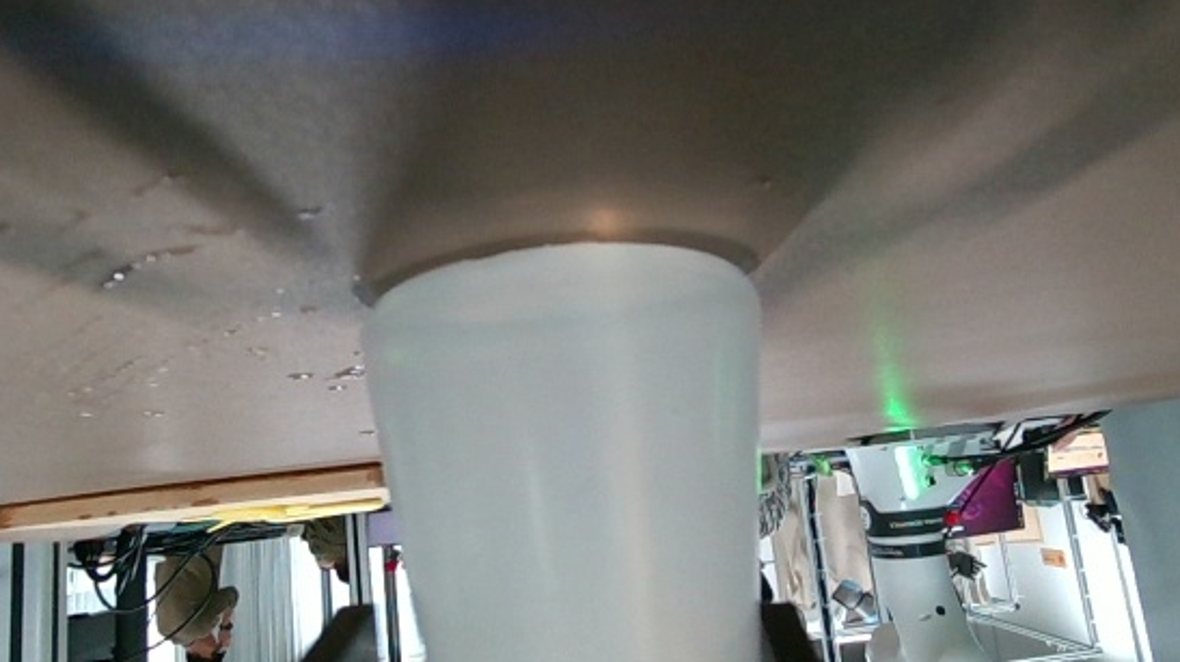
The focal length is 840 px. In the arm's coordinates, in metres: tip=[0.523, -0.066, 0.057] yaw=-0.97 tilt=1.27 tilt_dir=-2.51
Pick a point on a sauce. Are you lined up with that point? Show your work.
Sauce: pixel (574, 516)
Going straight down, the gripper lands at: (540, 322)
Gap right in the picture ≈ 0.006 m
Gap up in the picture ≈ 0.050 m (as if seen from straight overhead; perspective puts the point's pixel below the landing spot)
Picture right, in the arm's axes = (cos(yaw), sin(yaw)) = (cos(-0.97), sin(-0.97)) = (0.565, -0.825)
Picture up, in the arm's axes = (-sin(yaw), cos(yaw)) = (0.825, 0.565)
Move = gap right * picture right + gap up * picture up = 0.006 * (0.565, -0.825) + 0.050 * (0.825, 0.565) = (0.045, 0.023) m
New position = tip + move = (0.523, -0.066) + (0.045, 0.023) = (0.568, -0.043) m
Length of the move = sqrt(0.045^2 + 0.023^2) = 0.051 m
Lined up (within 0.02 m)? 0.051 >= 0.02, so no
